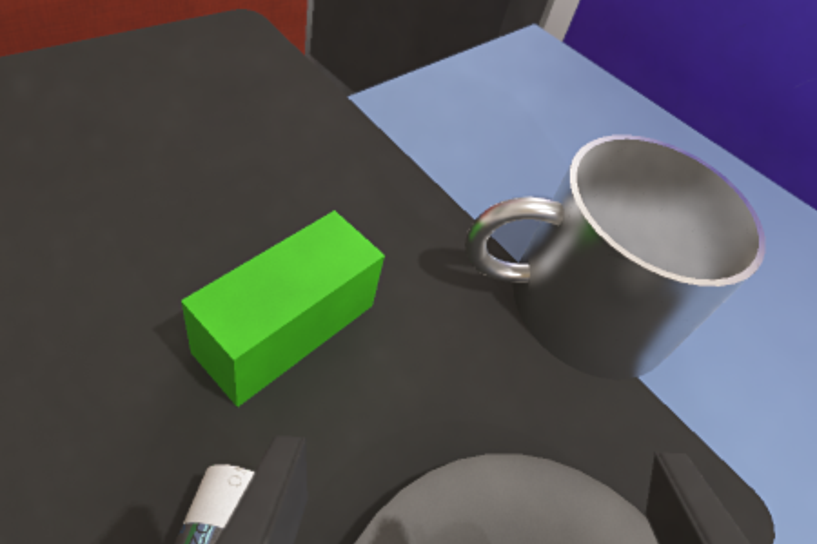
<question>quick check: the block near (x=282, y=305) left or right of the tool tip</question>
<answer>Left.</answer>
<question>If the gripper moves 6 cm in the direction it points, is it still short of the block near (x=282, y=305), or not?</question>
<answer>Yes.</answer>
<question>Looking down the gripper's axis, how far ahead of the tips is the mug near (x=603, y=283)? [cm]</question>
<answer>12.8 cm.</answer>
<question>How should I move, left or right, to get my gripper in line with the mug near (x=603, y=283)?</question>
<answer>Right.</answer>
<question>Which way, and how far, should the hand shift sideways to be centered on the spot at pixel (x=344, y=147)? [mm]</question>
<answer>Left: 68 mm.</answer>
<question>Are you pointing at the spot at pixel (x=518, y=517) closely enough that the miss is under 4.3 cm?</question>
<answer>No.</answer>
